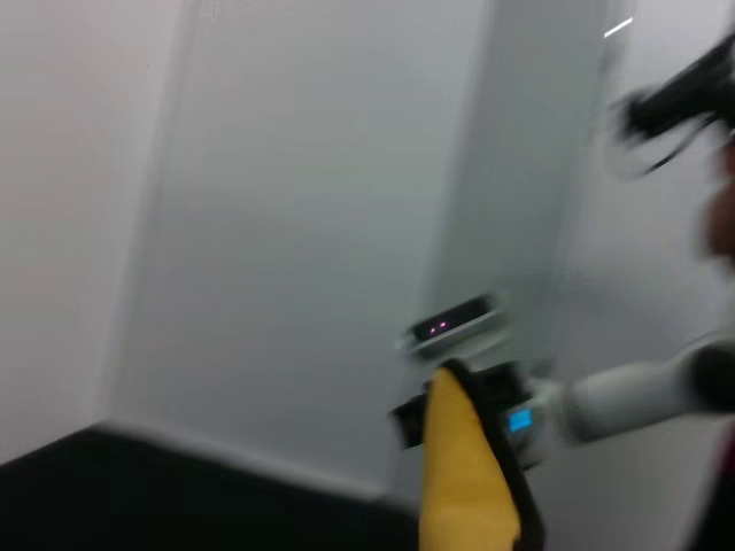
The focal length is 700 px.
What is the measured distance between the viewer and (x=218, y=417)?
3.119ft

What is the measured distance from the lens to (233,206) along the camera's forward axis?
939 millimetres

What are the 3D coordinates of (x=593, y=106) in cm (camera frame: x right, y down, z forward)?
(31.4, -23.3, 95.0)

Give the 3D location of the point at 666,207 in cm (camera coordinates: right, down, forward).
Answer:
(42.0, -9.8, 96.6)

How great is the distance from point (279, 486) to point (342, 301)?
0.252 metres

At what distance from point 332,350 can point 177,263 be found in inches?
9.41

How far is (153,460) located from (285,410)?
0.602ft

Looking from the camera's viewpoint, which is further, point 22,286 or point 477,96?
point 477,96

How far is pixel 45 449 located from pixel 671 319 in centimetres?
80.8

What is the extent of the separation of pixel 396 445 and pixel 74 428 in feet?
1.353

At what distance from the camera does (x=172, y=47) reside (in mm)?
887

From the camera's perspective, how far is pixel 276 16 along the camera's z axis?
92.9 cm

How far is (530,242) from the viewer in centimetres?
97.0

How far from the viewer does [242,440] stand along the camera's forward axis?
954 mm

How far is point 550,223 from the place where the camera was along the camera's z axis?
97.2 cm

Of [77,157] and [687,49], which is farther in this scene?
[687,49]

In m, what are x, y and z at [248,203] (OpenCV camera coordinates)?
(-0.149, -0.101, 0.940)

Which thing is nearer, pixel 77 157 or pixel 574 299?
pixel 77 157

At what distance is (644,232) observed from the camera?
96.8 centimetres

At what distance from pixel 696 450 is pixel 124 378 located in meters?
0.787

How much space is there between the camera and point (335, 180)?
0.942 meters
